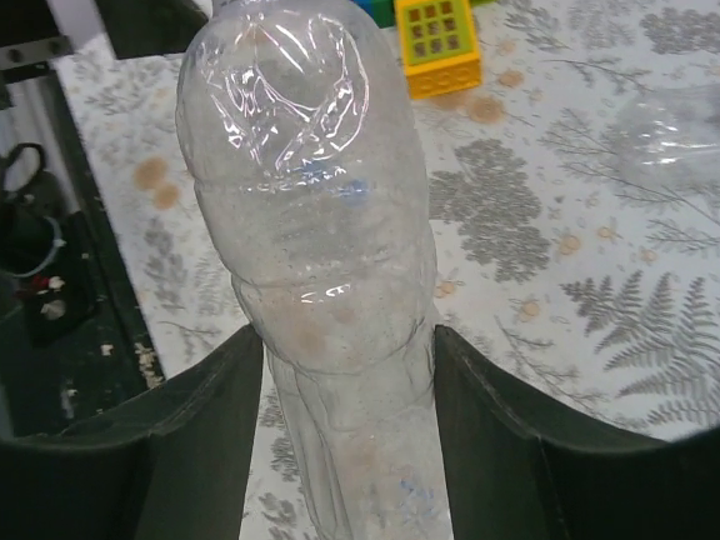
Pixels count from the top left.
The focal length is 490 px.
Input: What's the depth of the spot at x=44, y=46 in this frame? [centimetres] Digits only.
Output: 23.3
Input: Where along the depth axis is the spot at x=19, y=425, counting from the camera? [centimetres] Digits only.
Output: 41.6
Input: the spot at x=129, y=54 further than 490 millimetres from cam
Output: No.
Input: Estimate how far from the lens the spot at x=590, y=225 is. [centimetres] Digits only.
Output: 36.4
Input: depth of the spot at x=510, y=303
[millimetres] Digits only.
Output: 356
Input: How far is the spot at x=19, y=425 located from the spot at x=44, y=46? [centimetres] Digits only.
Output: 33.6
